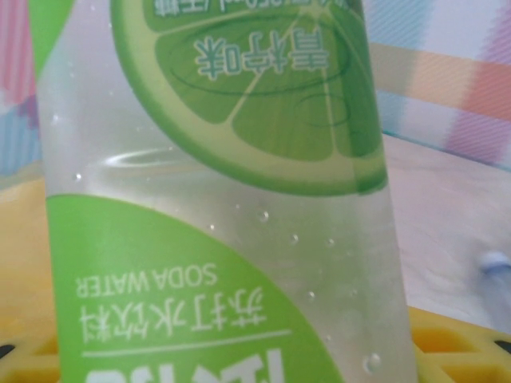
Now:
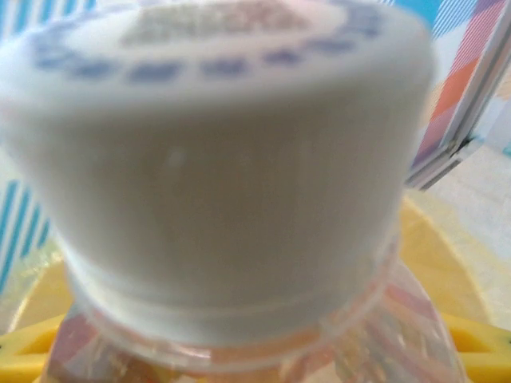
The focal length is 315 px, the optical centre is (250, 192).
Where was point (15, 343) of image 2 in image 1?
on the gripper
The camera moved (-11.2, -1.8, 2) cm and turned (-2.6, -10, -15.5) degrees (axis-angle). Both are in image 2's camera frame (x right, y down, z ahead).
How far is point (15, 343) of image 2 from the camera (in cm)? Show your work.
Match in image 1: it moves with the camera, so can't triangulate
Depth ~ 6.4 cm
